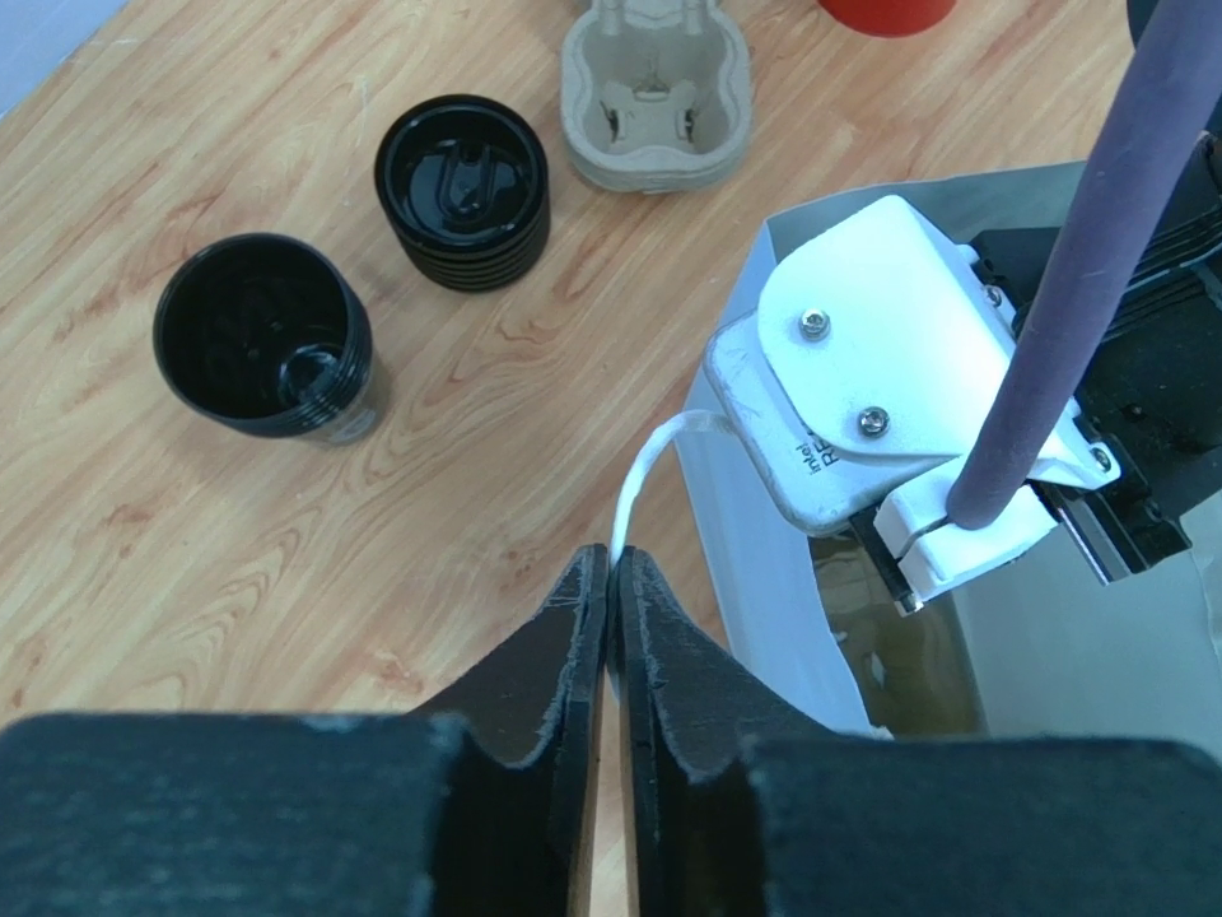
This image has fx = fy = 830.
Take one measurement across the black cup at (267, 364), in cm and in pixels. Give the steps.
Actual size: about 9.2 cm
Opposite edges: (261, 436), (278, 236)
Apparent size = sqrt((278 - 261)^2 + (436 - 236)^2) = 201 px
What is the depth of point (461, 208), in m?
0.444
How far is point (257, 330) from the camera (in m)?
0.423
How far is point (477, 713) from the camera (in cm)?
7.5
